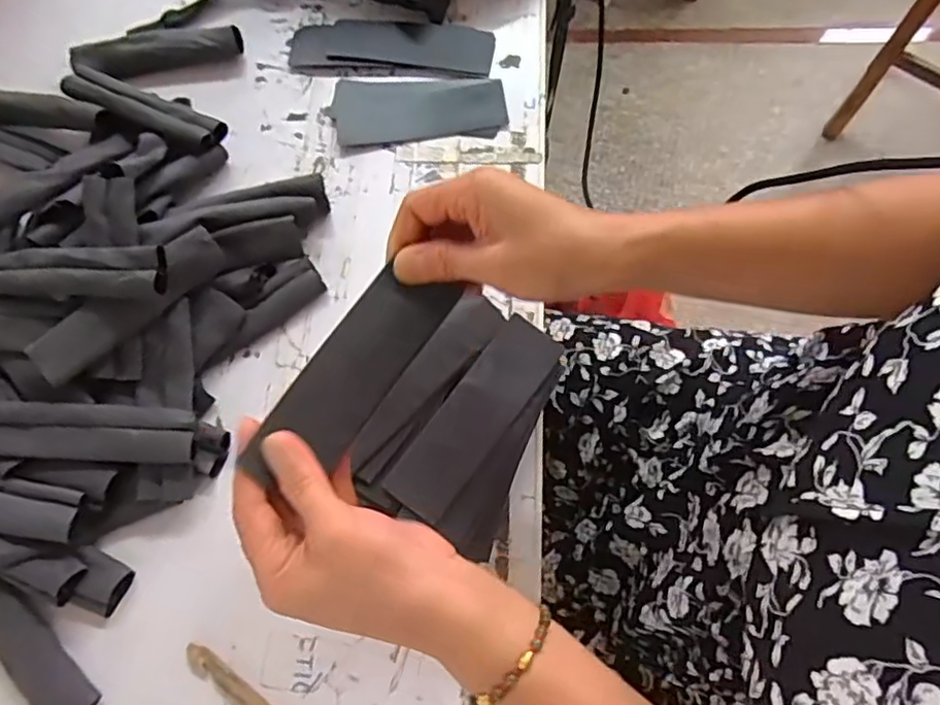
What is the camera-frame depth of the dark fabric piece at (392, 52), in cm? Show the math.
Opposite edges: (289, 43), (494, 52)
True span across the view ≈ 18.5 cm
Span in pixels = √((494 - 289)² + (52 - 43)²) = 205 px
Focal length ≈ 650 px
Depth = focal length × true span / span in pixels = 650 × 18.5 / 205 = 58.7 cm
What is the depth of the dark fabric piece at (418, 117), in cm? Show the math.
Opposite edges: (329, 114), (507, 113)
True span across the view ≈ 15.6 cm
Span in pixels = √((507 - 329)² + (114 - 113)²) = 178 px
Depth = focal length × true span / span in pixels = 650 × 15.6 / 178 = 57.0 cm
